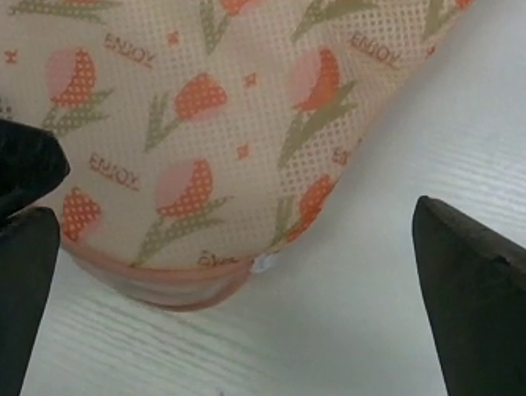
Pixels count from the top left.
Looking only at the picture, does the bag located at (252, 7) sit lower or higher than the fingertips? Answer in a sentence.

The bag located at (252, 7) is higher in the picture.

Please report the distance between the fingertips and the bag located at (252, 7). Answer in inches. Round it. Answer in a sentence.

The distance from the fingertips to the bag located at (252, 7) is 6 inches.

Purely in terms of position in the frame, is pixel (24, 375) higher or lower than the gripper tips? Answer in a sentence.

Pixel (24, 375) is lower in the frame.

